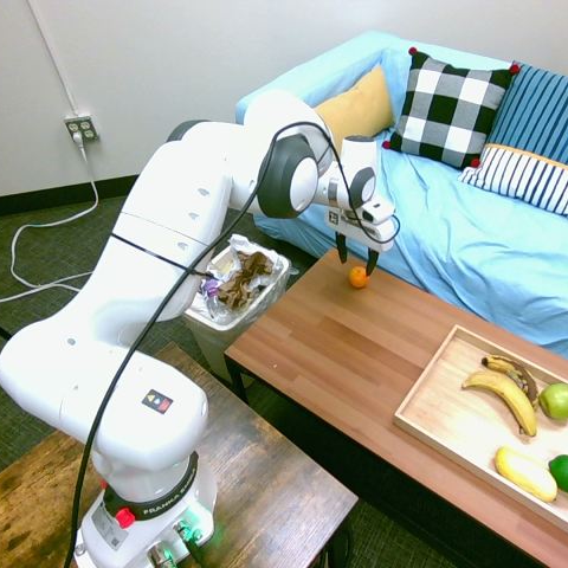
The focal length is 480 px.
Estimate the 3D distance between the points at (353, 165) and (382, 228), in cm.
17.5
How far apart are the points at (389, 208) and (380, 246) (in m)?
0.090
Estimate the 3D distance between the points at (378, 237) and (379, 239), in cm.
0.6
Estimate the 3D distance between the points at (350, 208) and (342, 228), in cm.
20.0
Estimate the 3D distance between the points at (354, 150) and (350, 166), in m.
0.040
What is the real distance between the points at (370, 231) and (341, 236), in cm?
11.5
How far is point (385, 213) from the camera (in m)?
1.083
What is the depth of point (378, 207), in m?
1.089
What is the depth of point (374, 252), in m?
1.167
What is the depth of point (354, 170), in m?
0.976
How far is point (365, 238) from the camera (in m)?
1.146
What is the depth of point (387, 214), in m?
1.086
